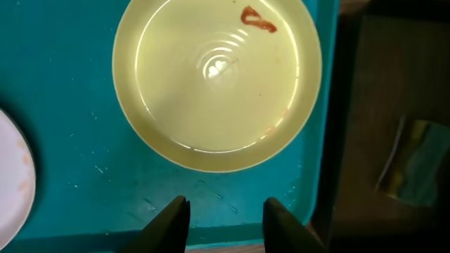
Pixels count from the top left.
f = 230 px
In the left-right direction, how far is the tray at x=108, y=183 from the fingers? [millimetres] -> That's 113 mm to the left.
Compute the lateral displacement of the speckled plate at x=17, y=175 from the center of the fingertips. [millimetres] -> Should be 181 mm to the left.
Tell me whether the jaws would still fall short of the tray once pushed 40 mm along their axis. Yes or no? -> Yes.
What advance is still needed to bring the fingertips level with the speckled plate at x=17, y=175? [millimetres] -> Still 88 mm.
